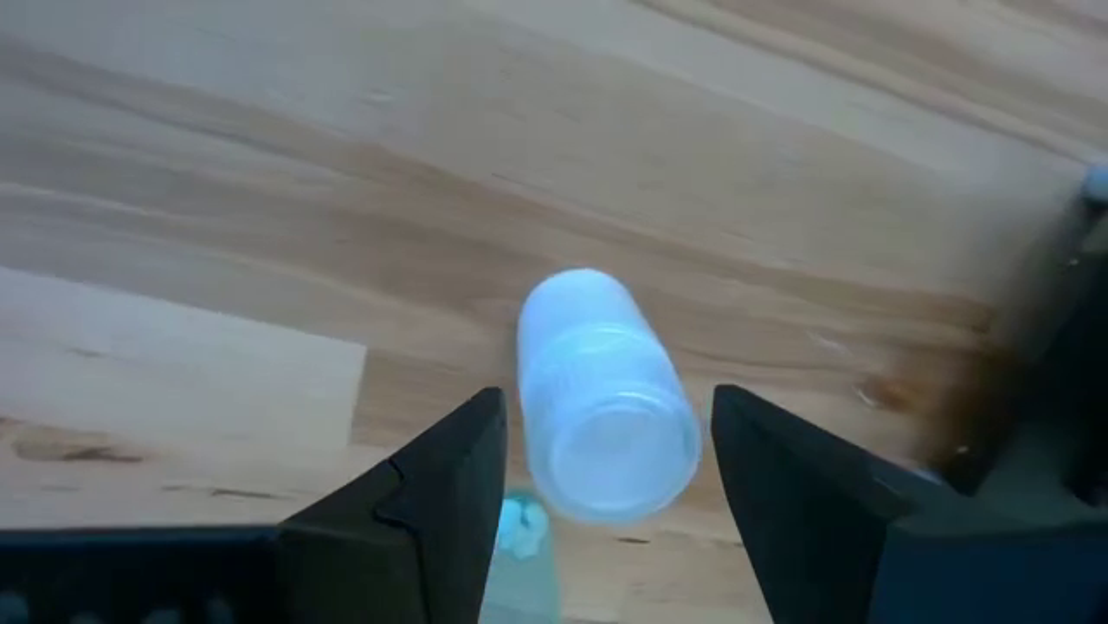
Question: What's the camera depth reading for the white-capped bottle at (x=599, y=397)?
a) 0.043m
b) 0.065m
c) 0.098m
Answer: c

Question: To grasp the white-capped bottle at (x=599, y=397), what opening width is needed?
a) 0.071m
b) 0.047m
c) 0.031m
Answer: c

